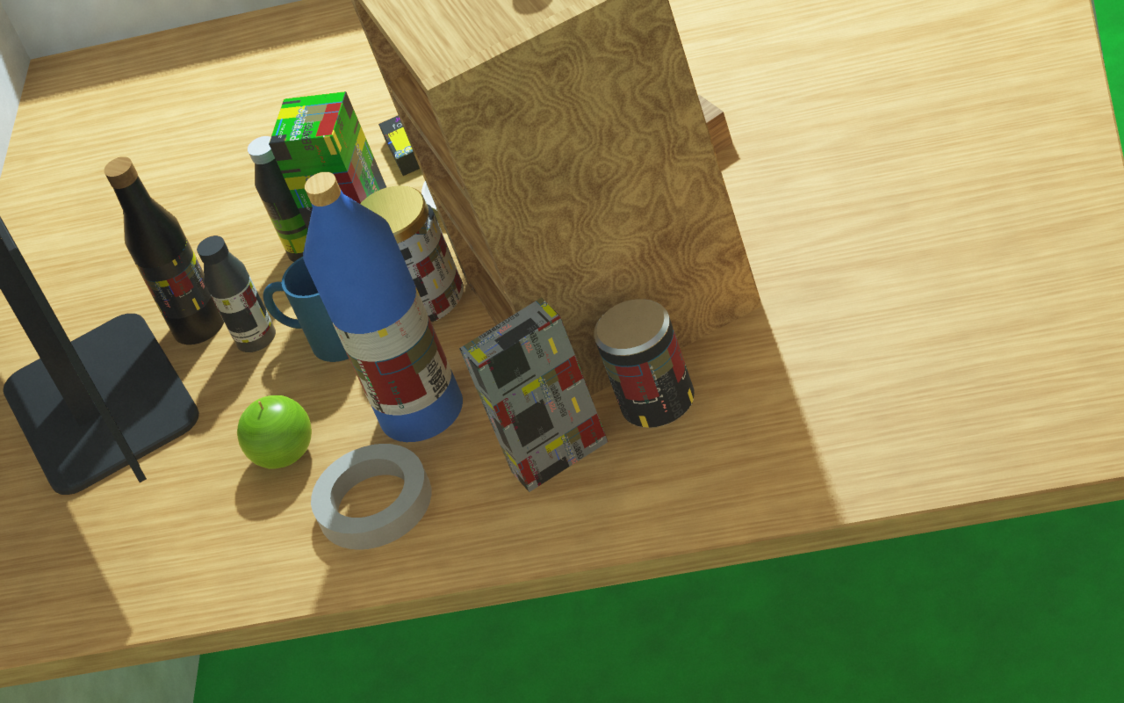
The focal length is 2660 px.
what is distance of the bottle near [235, 296] to the camera
Round it. Answer in a sentence.
Answer: The depth of the bottle near [235, 296] is 2.8 m.
what is distance of pixel [462, 112] to the camera
Round it. Answer in a sentence.
Answer: Looking through the camera, pixel [462, 112] is about 2.4 m away.
How much distance separates the camera from pixel [697, 264]? Round it. Answer in a sentence.
Answer: Relative to the camera, pixel [697, 264] sits at a depth of 2.6 m.
Depth reading at the monitor near [64, 400]? Round it. Answer in a sentence.
Answer: The photo places the monitor near [64, 400] at a depth of 2.8 m.
Please verify whether the lens is less than 6 m from the can near [644, 363]. Return a boolean.
Answer: true
